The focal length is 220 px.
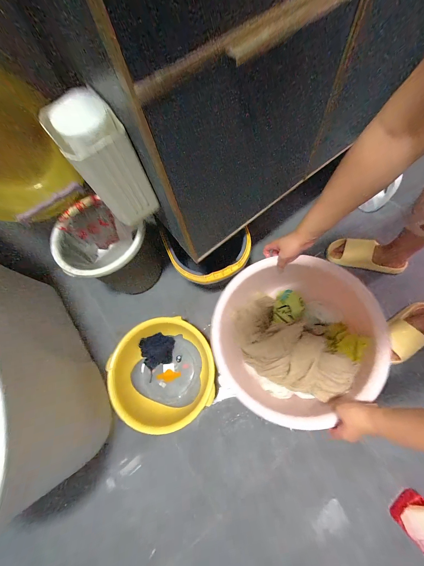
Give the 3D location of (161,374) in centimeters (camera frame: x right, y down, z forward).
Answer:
(-16.2, 29.2, 70.0)

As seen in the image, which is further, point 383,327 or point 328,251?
point 328,251

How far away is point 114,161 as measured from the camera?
328 millimetres

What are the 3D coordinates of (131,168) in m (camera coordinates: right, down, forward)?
(-0.131, -0.185, 0.357)

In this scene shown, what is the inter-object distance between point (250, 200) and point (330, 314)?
34.7cm

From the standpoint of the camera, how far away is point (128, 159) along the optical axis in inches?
13.48

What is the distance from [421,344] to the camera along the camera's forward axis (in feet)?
1.982

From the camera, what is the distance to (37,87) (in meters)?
0.382

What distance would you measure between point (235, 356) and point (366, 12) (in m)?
0.690

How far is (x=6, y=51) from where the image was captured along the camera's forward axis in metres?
0.328

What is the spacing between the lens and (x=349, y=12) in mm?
312

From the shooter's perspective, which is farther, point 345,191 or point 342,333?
point 342,333

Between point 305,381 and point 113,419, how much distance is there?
1.932ft

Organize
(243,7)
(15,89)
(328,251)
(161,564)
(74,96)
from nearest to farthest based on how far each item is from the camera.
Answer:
(243,7) → (74,96) → (15,89) → (161,564) → (328,251)

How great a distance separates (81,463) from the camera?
0.614m

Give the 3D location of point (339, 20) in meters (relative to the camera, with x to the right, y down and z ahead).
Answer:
(0.179, -0.369, 0.309)

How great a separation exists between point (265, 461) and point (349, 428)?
301 millimetres

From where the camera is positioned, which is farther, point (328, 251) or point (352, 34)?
point (328, 251)

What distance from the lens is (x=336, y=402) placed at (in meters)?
0.474

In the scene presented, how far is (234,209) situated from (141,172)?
0.236 metres

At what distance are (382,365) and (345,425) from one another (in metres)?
0.144

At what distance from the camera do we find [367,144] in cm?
31.0

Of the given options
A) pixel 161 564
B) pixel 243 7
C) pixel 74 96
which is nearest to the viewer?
pixel 243 7
